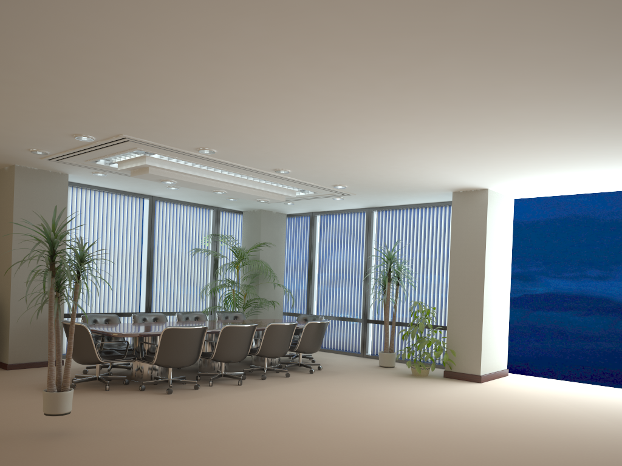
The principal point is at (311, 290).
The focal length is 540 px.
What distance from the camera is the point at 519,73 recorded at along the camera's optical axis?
3917 mm

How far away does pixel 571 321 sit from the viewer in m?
31.8

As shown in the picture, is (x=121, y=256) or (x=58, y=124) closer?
(x=58, y=124)

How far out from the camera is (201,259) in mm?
11450

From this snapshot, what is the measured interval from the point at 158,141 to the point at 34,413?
3278 millimetres

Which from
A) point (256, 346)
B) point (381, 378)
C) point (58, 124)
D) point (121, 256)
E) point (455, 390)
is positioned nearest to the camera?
point (58, 124)

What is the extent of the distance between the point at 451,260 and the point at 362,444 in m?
4.67

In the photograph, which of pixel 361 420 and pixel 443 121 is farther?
pixel 361 420

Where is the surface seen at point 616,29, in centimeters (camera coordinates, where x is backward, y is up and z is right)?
(-322, 157, 184)

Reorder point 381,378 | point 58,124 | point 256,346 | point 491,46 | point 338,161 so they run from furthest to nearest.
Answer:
point 256,346
point 381,378
point 338,161
point 58,124
point 491,46

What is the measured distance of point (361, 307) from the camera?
436 inches

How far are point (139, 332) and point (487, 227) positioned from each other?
5.40 m

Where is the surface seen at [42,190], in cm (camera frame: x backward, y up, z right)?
(-820, 153, -411)

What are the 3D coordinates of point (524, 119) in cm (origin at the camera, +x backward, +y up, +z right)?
(-495, 158, 197)

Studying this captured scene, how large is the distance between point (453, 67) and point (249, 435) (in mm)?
3566

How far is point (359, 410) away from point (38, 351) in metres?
5.19

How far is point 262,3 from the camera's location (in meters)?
3.08

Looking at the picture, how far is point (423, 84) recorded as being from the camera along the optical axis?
13.8 ft

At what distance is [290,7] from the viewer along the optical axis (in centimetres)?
311

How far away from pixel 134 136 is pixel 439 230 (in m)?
5.86

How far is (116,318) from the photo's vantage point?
837cm

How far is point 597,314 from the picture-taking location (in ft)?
103
